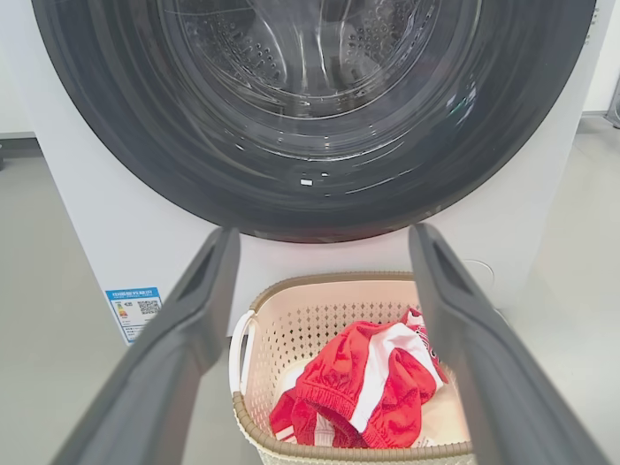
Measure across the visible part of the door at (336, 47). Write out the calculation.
Actual span ≈ 47.9 cm
Opposite edges: (46, 47), (581, 47)
Apparent span = 581 − 46 = 535 px
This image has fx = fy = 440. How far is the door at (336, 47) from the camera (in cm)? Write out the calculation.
Distance = focal length × actual span ÷ apparent span = 440 × 47.9 ÷ 535 = 39.4 cm
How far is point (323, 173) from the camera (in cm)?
46.0
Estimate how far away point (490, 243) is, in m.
0.59
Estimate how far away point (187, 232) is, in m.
0.53
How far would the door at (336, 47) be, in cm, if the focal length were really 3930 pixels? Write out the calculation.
Distance = focal length × actual span ÷ apparent span = 3930 × 47.9 ÷ 535 = 351.9 cm
